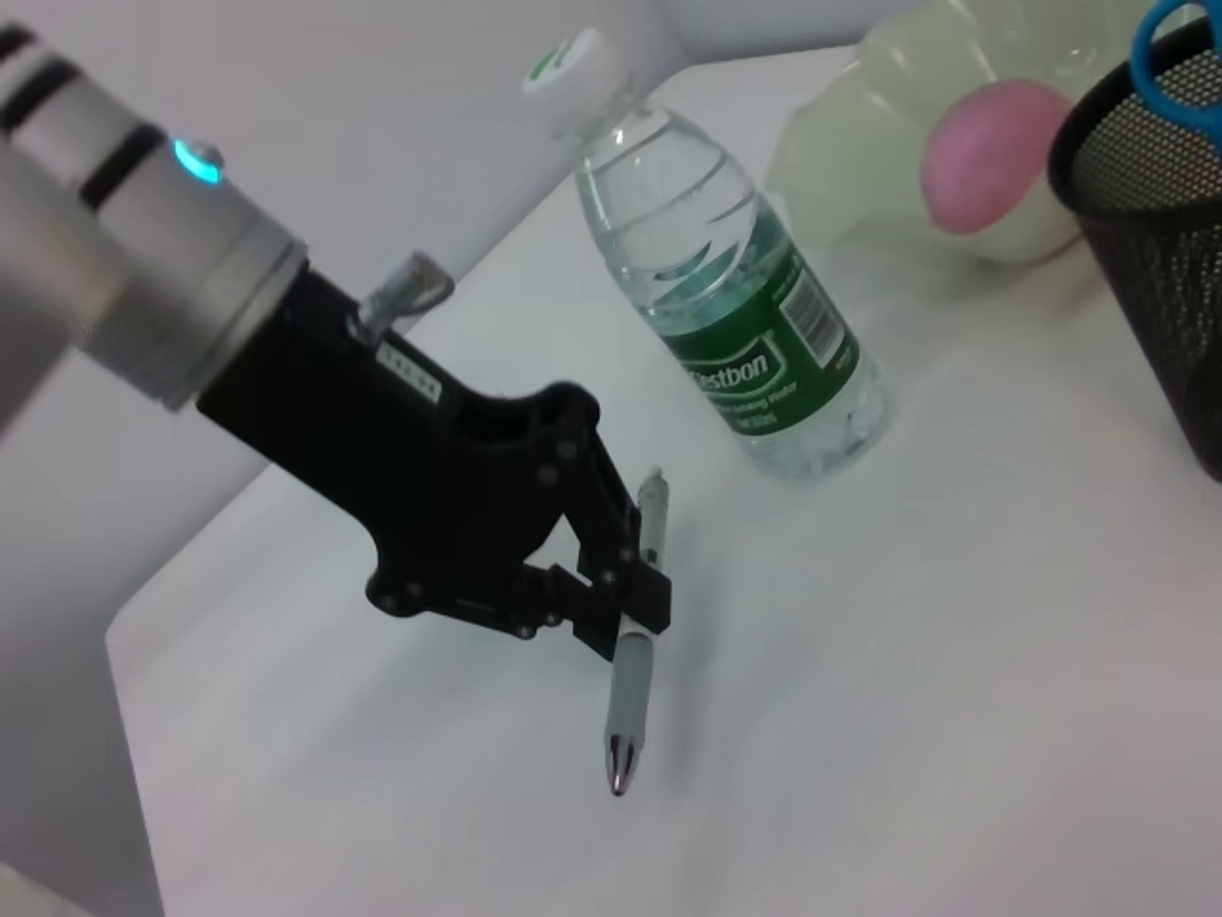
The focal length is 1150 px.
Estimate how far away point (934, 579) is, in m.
0.37
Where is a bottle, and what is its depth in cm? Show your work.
Location: (694, 243)
Endpoints: (550, 54), (851, 454)
Apparent size = sqrt((851 - 550)^2 + (454 - 54)^2) = 501 px
Physical size ≈ 17.8 cm
Distance = focal length * physical size / apparent size = 1150 * 17.8 / 501 = 40.9 cm
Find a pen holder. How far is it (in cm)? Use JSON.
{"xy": [1138, 180], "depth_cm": 31.0}
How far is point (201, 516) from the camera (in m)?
0.83
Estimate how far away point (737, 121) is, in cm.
75.6
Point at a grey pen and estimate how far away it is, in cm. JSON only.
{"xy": [634, 648], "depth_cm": 36.1}
